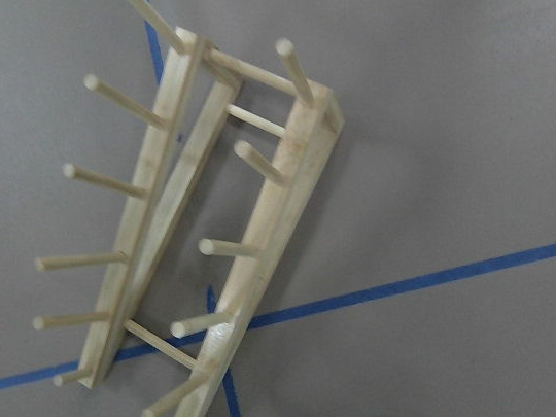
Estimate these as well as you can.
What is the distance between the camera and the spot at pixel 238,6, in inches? approx. 18 in
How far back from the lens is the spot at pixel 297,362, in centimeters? approx. 40 cm
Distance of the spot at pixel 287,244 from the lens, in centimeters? approx. 41 cm
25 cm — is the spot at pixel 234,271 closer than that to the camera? nope
